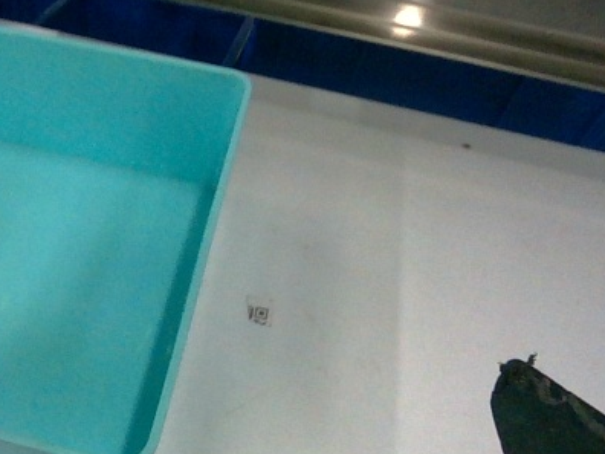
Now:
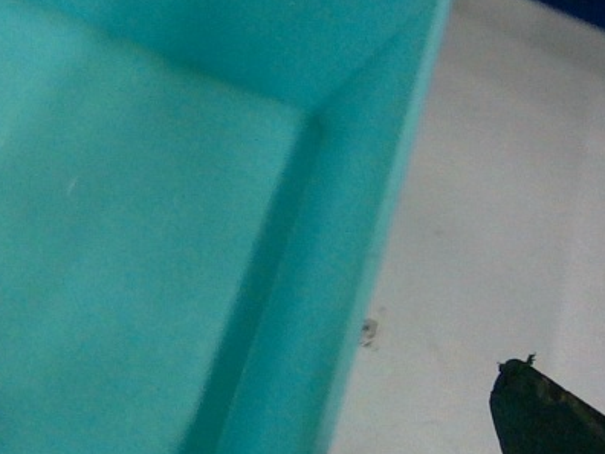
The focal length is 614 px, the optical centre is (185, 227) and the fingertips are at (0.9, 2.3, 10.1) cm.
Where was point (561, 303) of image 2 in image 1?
[402, 278]
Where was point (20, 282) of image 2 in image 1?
[13, 315]
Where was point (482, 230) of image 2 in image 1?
[338, 241]
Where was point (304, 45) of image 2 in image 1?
[185, 138]
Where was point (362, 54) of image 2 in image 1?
[218, 139]
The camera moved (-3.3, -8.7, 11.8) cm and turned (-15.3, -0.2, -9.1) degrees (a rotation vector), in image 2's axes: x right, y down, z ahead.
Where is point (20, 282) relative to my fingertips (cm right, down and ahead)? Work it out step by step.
In image 1: (13, 315)
Lens distortion: small
Corrected for the turn = (13, 315) rotated by (15.3, 0.2, 9.1) degrees = (16, 122)
Disparity in y = 122 − 282 = -160 px
Pixels from centre = 122 − 227 = -105 px
Depth = (focal length × move down − pixels from centre × move ahead) ÷ disparity = (614 × (-8.7) − (-105) × 11.8) ÷ (-160) = (-5341.8 − (-1239)) ÷ (-160) = -4102.8 ÷ (-160) = 25.6 cm
Right of the camera = (x − centre x) × depth ÷ focal length = (20 − 185) × 25.6 ÷ 614 = -6.9 cm
Down from the camera = (y − centre y) × depth ÷ focal length = (282 − 227) × 25.6 ÷ 614 = 2.3 cm
From the fingertips = (right, down, depth) − fingertips = (-6.9, 2.3, 25.6) − (0.9, 2.3, 10.1) = (-7.8, 0.0, 15.5) cm
Between the fingers? no
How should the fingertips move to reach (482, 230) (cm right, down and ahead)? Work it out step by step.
In image 1: (338, 241)
Lens distortion: small
Corrected for the turn = (338, 241) rotated by (15.3, 0.2, 9.1) degrees = (353, 100)
Disparity in y = 100 − 230 = -130 px
Pixels from centre = 100 − 227 = -127 px
Depth = (focal length × move down − pixels from centre × move ahead) ÷ disparity = (614 × (-8.7) − (-127) × 11.8) ÷ (-130) = (-5341.8 − (-1498.6)) ÷ (-130) = -3843.2 ÷ (-130) = 29.6 cm
Right of the camera = (x − centre x) × depth ÷ focal length = (482 − 185) × 29.6 ÷ 614 = 14.3 cm
Down from the camera = (y − centre y) × depth ÷ focal length = (230 − 227) × 29.6 ÷ 614 = 0.1 cm
From the fingertips = (right, down, depth) − fingertips = (14.3, 0.1, 29.6) − (0.9, 2.3, 10.1) = (13.4, -2.2, 19.5) cm
Between the fingers? no
